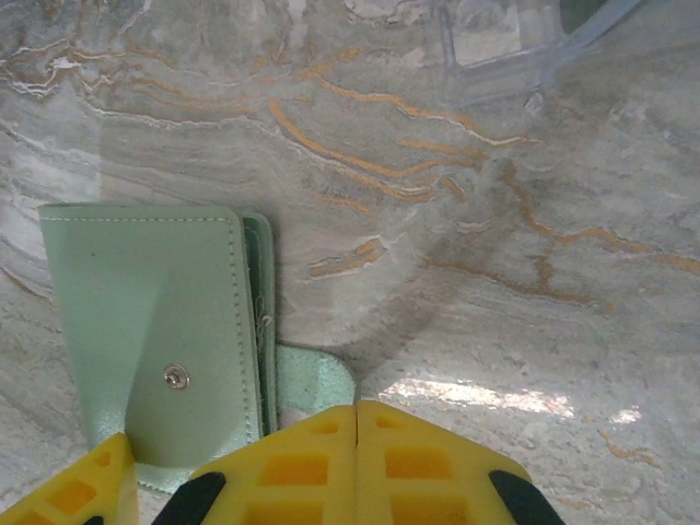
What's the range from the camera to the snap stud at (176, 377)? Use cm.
13.3 centimetres or so.
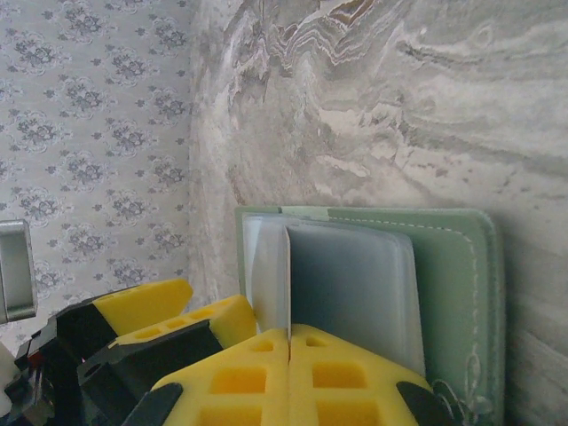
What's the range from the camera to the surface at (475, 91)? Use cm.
6.5 centimetres or so.
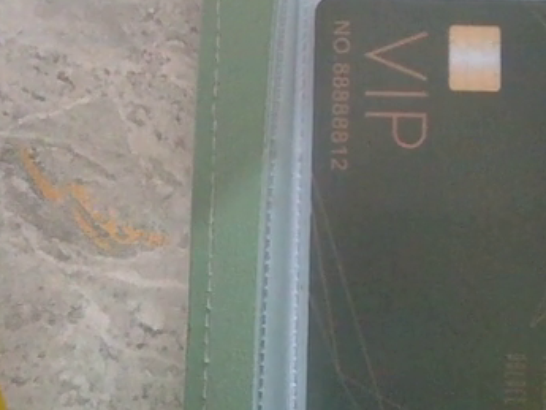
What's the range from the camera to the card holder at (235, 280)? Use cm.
10.5 centimetres or so.
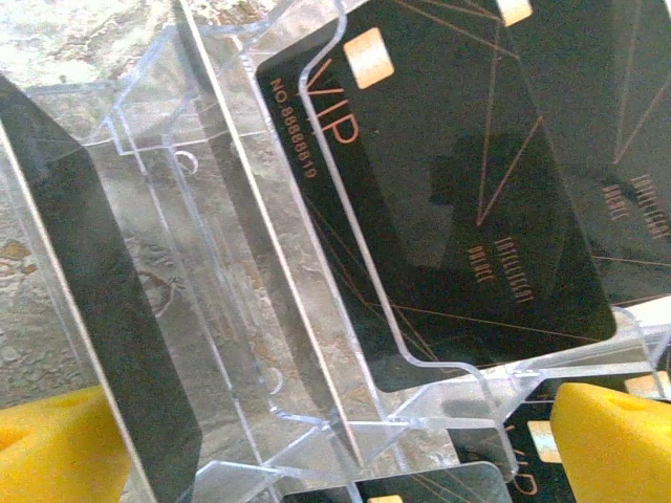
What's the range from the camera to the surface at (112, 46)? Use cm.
12.6 centimetres or so.
